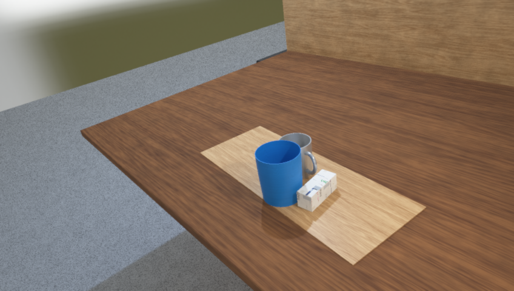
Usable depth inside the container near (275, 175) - 0.12 m
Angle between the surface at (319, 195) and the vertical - 0 deg
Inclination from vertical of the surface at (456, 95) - 90 deg
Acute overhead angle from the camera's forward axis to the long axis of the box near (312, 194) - 46 deg
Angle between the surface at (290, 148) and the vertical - 1 deg
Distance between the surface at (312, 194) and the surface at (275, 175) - 0.09 m
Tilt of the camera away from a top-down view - 61 deg
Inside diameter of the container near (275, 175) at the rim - 0.10 m
